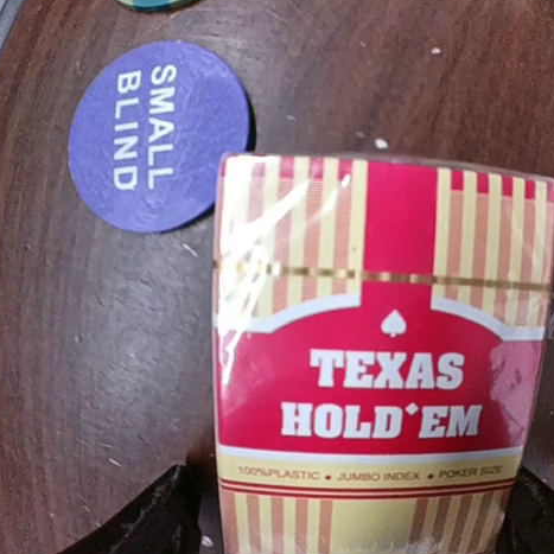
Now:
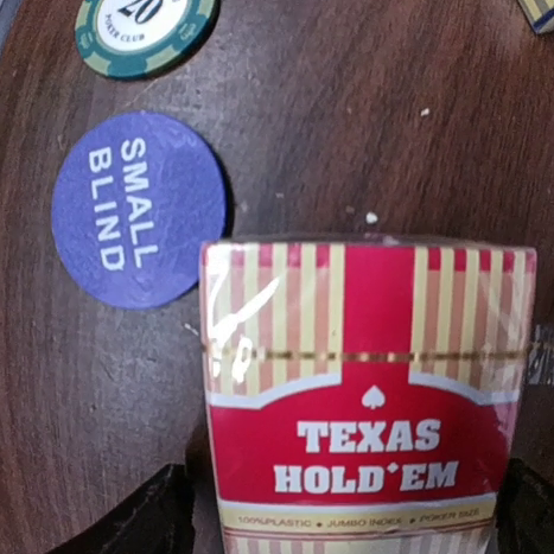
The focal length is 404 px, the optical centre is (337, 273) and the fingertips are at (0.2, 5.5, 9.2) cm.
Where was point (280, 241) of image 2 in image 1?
[302, 154]
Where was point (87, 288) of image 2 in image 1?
[93, 207]
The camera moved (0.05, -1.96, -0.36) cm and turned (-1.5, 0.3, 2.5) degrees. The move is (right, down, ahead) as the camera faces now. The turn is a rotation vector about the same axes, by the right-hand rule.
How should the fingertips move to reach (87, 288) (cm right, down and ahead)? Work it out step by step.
Match in image 1: (93, 207)
Lens distortion: too large to triangulate
Depth: about 8.6 cm
Right of the camera: about -6.1 cm
Down from the camera: about 0.4 cm
From the fingertips = (right, down, depth) - fingertips = (-6.1, 0.4, 8.6) - (0.2, 5.5, 9.2) = (-6.3, -5.1, -0.6) cm
Would the fingertips close on that exact spot? no
